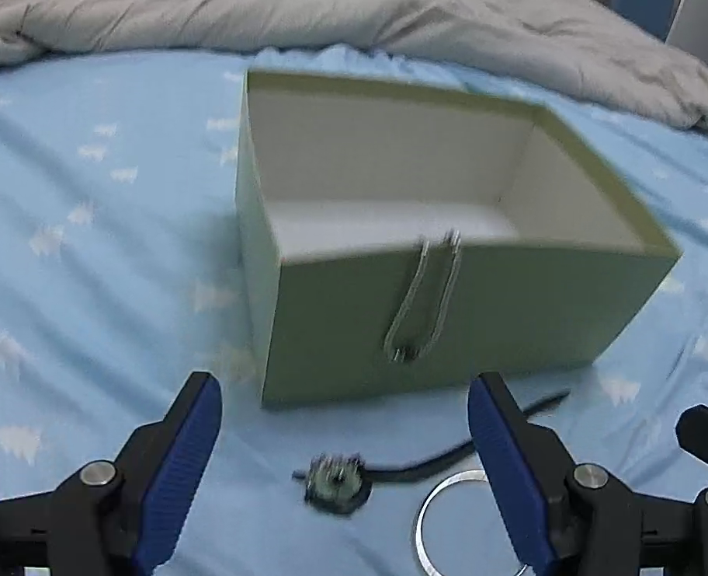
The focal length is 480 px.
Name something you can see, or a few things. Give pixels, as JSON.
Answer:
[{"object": "silver ring bangle", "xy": [466, 535]}, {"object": "black cord", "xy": [336, 478]}, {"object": "silver chain", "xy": [424, 301]}]

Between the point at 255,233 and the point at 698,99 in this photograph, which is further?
the point at 698,99

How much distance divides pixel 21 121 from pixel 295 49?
386 millimetres

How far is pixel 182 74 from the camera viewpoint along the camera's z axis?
50.1 cm

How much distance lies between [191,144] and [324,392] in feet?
0.90

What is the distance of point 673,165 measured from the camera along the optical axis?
0.64 meters

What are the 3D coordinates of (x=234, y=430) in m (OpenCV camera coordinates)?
(-0.059, 0.071, 0.225)

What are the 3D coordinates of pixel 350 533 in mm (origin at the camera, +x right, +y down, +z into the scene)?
(-1, 113, 199)

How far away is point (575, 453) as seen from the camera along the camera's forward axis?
0.25m

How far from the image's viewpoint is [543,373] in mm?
293

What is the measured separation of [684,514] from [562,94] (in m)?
0.82

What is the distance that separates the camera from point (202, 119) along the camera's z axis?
0.43m

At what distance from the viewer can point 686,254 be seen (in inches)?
17.50

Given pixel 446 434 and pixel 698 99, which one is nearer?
pixel 446 434

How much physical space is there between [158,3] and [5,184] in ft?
1.25

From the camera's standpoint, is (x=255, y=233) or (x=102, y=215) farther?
(x=102, y=215)

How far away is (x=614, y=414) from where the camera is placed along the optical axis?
27.8cm

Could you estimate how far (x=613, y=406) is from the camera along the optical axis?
28.3 centimetres
